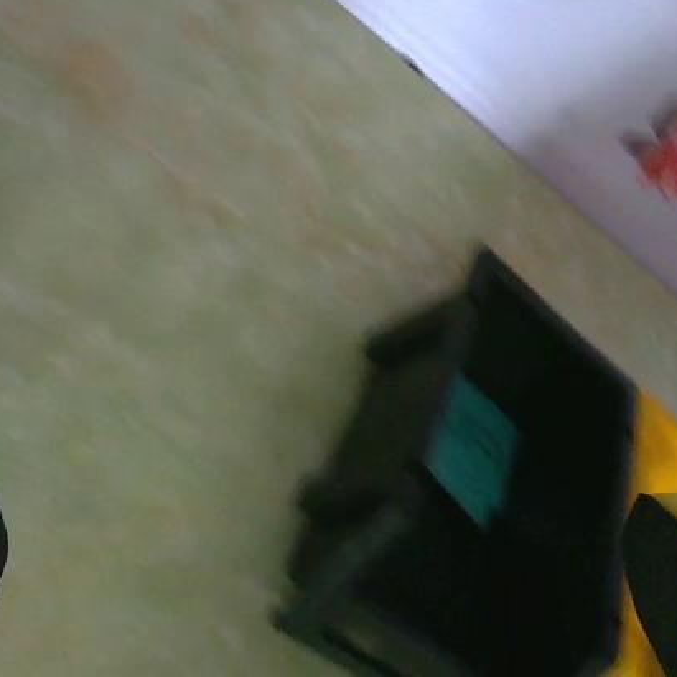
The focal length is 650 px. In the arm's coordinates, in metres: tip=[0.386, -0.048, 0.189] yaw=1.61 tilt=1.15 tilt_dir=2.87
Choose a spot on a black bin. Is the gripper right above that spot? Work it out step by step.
Black bin: pixel (438, 578)
Where the gripper would land: (30, 582)
Offset right in the image ≈ 0.184 m
Offset up in the image ≈ 0.014 m
Image right, in the arm's axes = (cos(yaw), sin(yaw)) = (cos(1.61), sin(1.61)) = (-0.039, 0.999)
Image up, in the arm's axes = (-sin(yaw), cos(yaw)) = (-0.999, -0.039)
Move = offset right × image right + offset up × image up = 0.184 × (-0.039, 0.999) + 0.014 × (-0.999, -0.039) = (-0.021, 0.183) m
Goal = tip + move = (0.386, -0.048) + (-0.021, 0.183) = (0.365, 0.135) m
Distance to move = √((-0.021)² + 0.183²) = 0.184 m
Lined up (within 0.02 m)? 0.184 ≥ 0.02, so no
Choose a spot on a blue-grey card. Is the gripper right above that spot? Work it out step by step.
Blue-grey card: pixel (471, 448)
Where the gripper would land: (30, 582)
Offset right in the image ≈ 0.203 m
Offset up in the image ≈ 0.077 m
Image right, in the arm's axes = (cos(yaw), sin(yaw)) = (cos(1.61), sin(1.61)) = (-0.039, 0.999)
Image up, in the arm's axes = (-sin(yaw), cos(yaw)) = (-0.999, -0.039)
Move = offset right × image right + offset up × image up = 0.203 × (-0.039, 0.999) + 0.077 × (-0.999, -0.039) = (-0.085, 0.200) m
Goal = tip + move = (0.386, -0.048) + (-0.085, 0.200) = (0.301, 0.152) m
Distance to move = √((-0.085)² + 0.200²) = 0.217 m
Lined up (within 0.02 m)? 0.217 ≥ 0.02, so no
